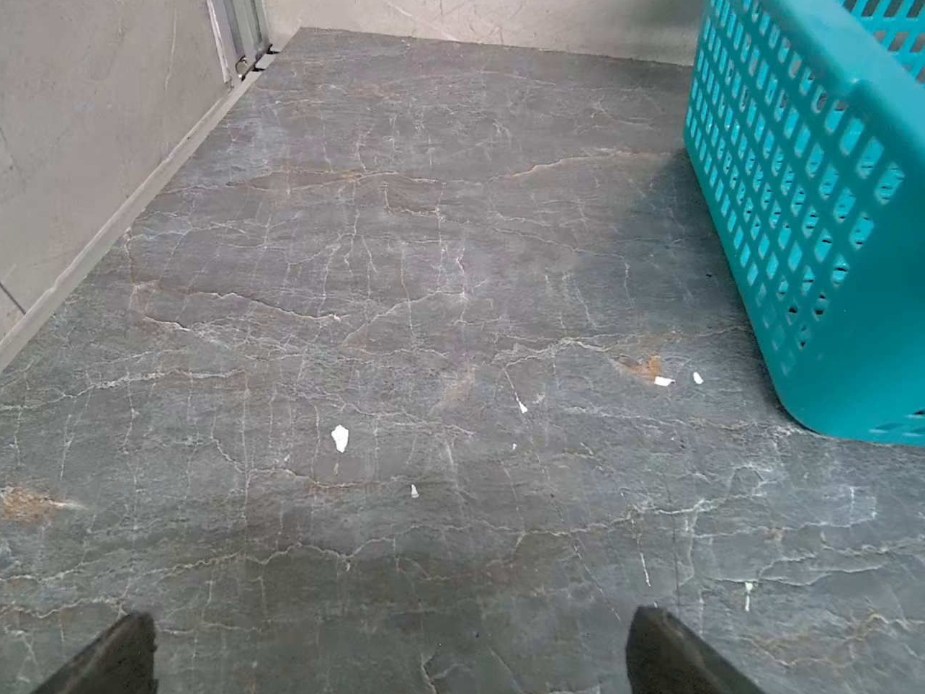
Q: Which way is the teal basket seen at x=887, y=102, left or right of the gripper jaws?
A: right
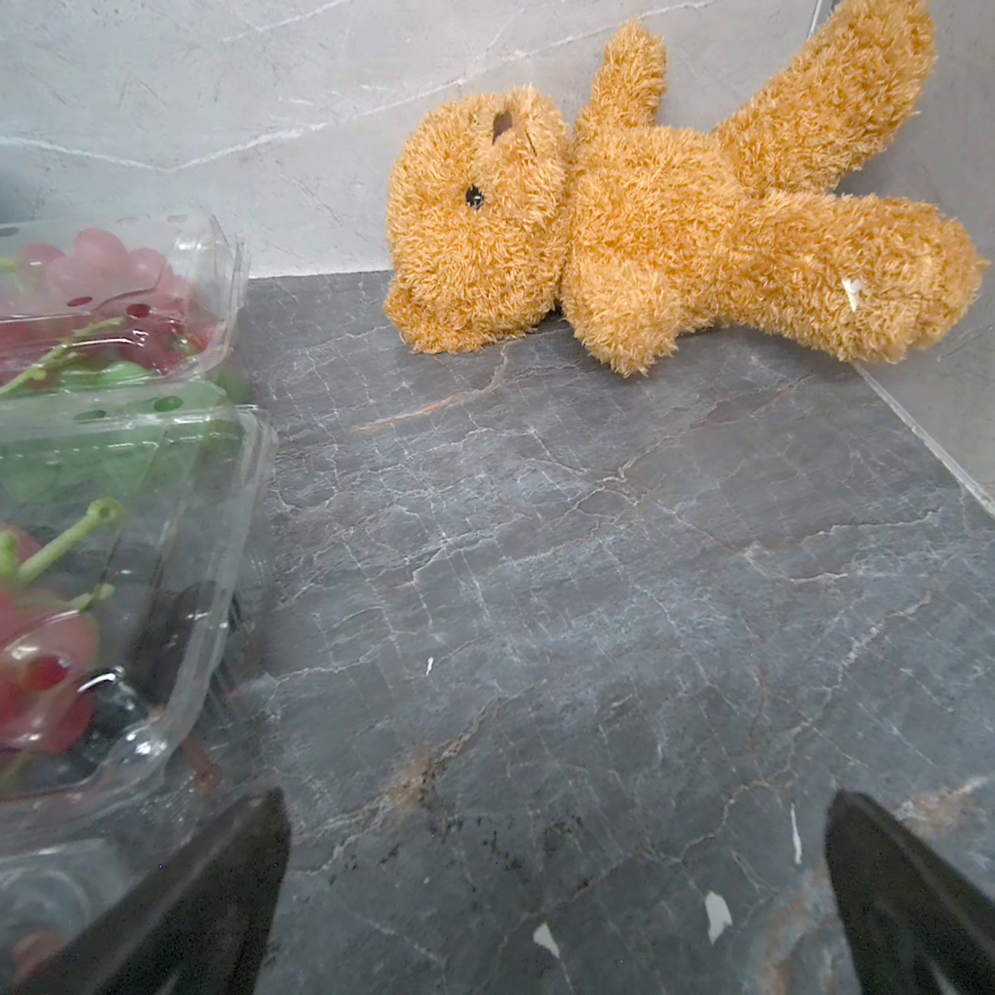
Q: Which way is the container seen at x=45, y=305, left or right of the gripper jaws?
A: left
